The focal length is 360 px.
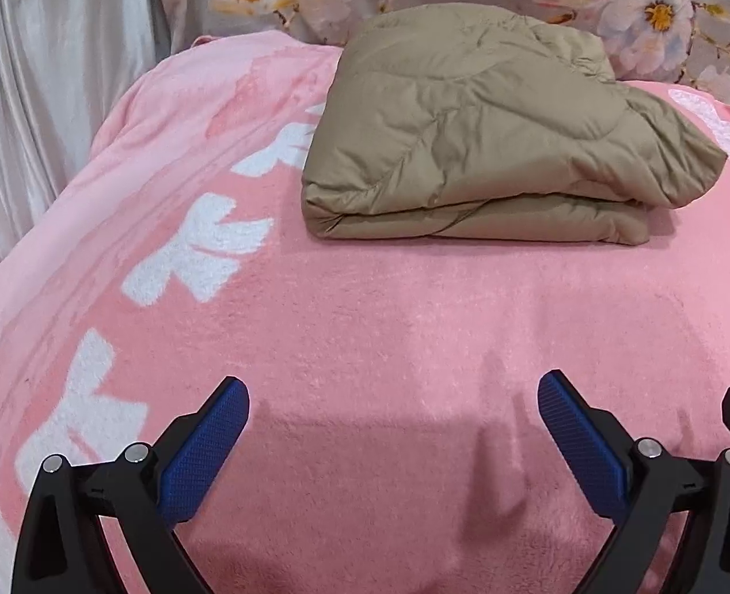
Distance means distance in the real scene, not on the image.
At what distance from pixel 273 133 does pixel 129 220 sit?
18.2 cm

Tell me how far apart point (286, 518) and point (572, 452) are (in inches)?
3.95

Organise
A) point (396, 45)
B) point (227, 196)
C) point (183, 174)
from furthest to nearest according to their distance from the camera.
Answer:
point (183, 174) > point (227, 196) > point (396, 45)

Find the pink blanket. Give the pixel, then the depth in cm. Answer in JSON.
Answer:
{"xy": [391, 330], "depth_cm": 16.6}

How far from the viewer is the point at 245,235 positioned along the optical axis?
0.230 metres

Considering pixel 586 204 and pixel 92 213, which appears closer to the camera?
pixel 586 204

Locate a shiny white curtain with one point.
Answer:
(46, 71)

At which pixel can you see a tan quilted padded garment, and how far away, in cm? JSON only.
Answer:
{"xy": [483, 128], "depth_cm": 15.8}

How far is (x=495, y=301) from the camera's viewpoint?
0.550 feet

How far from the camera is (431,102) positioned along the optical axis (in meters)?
0.171

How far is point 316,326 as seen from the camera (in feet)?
0.566

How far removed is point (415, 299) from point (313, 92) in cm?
39.2

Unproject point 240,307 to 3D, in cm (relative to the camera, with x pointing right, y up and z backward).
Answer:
(-6.8, -0.6, -18.7)

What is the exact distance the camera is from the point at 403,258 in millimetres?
197

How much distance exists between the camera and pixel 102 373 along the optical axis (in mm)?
161

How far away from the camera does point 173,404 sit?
0.487ft

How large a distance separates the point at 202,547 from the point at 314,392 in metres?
0.085

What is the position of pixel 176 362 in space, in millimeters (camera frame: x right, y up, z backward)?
(-99, -35, -165)

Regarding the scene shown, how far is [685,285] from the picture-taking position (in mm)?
149

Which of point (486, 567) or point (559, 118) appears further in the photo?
point (559, 118)
